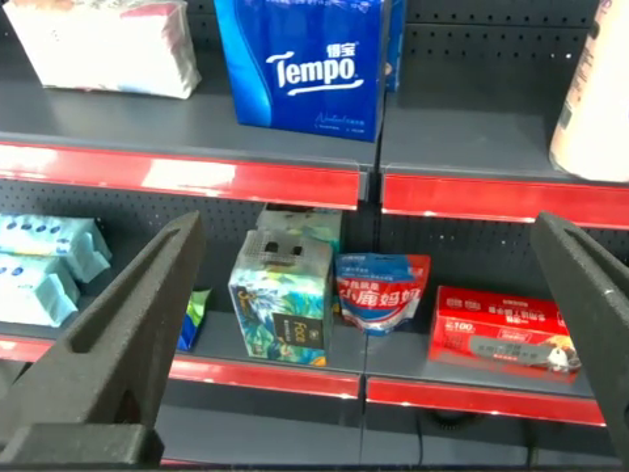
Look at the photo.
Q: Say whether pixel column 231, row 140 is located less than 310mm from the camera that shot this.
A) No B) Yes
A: A
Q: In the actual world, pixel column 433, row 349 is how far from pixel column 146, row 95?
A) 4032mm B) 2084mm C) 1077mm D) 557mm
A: D
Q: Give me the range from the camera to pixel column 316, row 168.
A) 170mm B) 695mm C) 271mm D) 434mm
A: D
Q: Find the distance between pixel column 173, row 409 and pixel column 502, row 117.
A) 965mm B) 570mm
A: A
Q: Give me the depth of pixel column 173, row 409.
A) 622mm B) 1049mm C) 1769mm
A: B
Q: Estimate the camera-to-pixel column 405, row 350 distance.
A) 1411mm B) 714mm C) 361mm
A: B
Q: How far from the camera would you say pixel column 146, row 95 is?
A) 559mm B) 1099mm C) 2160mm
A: A
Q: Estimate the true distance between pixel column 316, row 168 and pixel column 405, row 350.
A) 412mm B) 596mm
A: A
